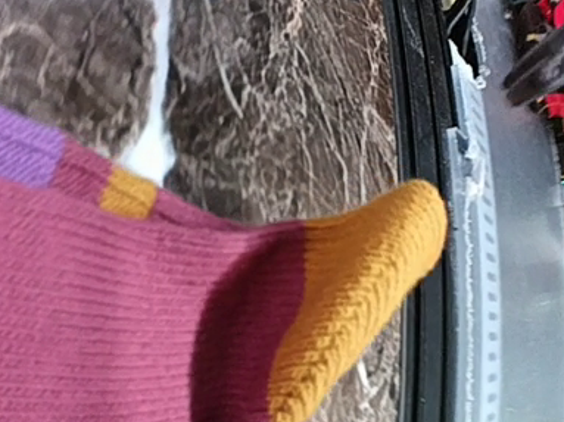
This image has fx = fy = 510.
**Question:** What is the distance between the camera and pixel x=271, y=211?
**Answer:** Pixel x=271, y=211 appears at a camera distance of 13 centimeters.

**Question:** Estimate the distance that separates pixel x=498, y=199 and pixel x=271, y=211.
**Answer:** Measured in 3D, the distance from pixel x=498, y=199 to pixel x=271, y=211 is 22 centimeters.

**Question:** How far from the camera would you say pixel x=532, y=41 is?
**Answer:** The z-distance from the camera to pixel x=532, y=41 is 49 centimeters.

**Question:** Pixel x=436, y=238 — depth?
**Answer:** Pixel x=436, y=238 has a depth from the camera of 10 centimeters.

